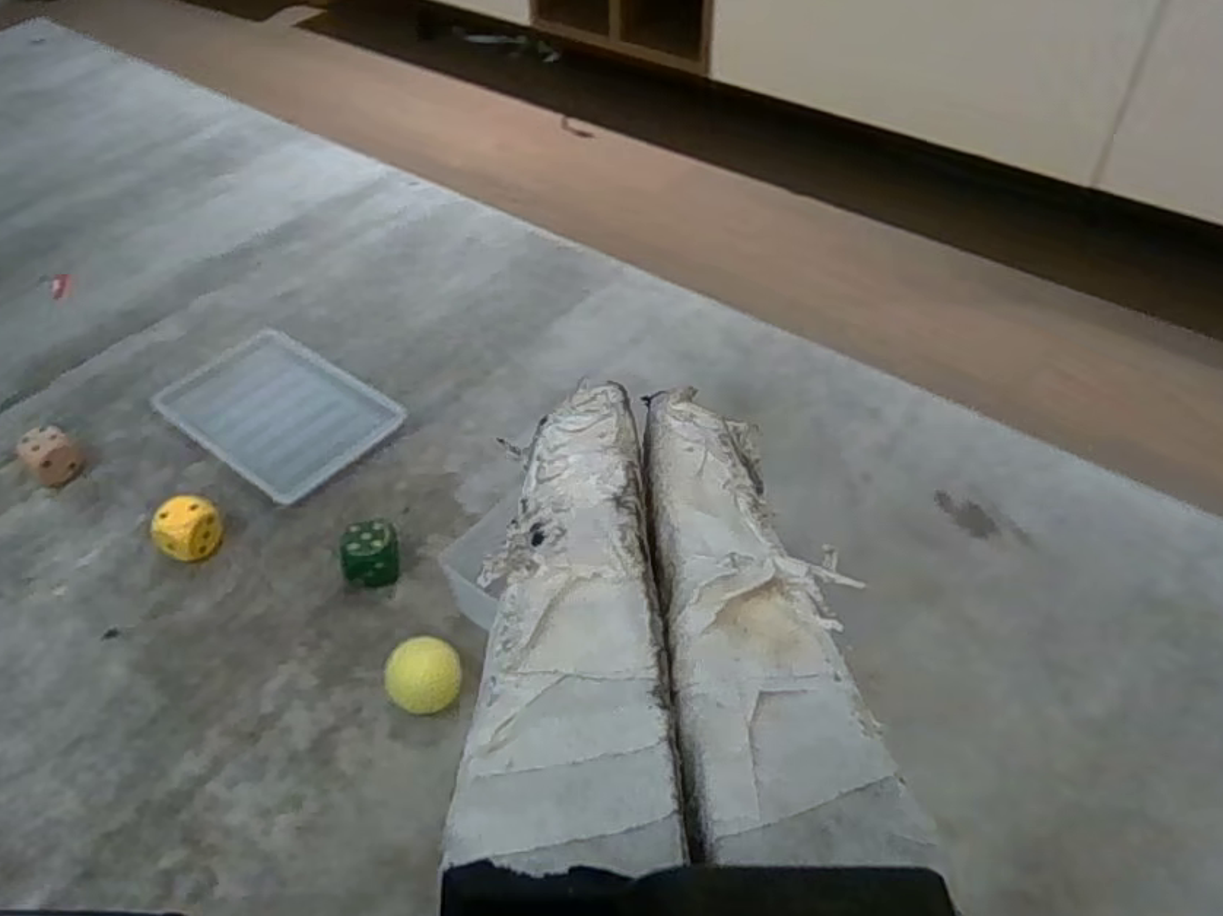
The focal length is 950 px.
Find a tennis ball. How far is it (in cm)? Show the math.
Position in the image: (419, 667)
Edge pixels: (423, 636), (423, 713)
Span in pixels = 713 - 636 = 77 px
Physical span ≈ 6.4 cm
Distance = focal length · physical span / span in pixels = 950 · 6.4 / 77 = 79.0 cm
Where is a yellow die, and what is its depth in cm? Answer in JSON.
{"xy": [186, 525], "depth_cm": 92.4}
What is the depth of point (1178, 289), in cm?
122.1
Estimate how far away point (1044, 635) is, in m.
0.86
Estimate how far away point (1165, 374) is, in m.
1.11
